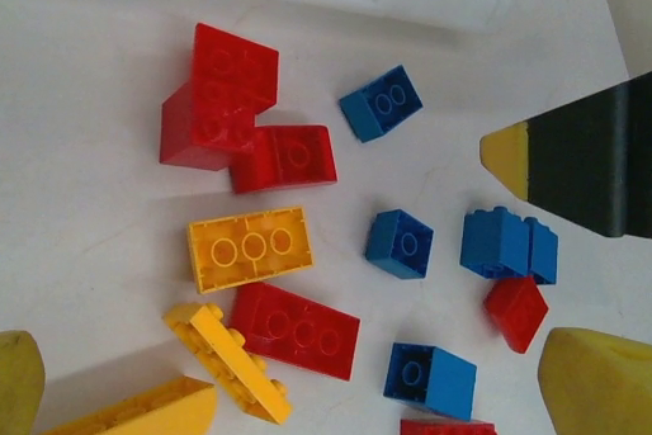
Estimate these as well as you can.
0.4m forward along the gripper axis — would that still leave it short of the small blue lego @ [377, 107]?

No.

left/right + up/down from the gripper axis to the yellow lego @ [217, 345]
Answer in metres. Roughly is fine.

0.03m left, 0.08m down.

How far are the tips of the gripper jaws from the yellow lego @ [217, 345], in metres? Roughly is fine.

0.12m.

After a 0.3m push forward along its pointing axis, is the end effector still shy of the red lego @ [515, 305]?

No.

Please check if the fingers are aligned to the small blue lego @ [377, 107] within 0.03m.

No.

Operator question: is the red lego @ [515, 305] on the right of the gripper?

Yes.

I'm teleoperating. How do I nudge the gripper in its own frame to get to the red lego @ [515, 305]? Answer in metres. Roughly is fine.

0.16m right, 0.16m down, 0.20m forward.

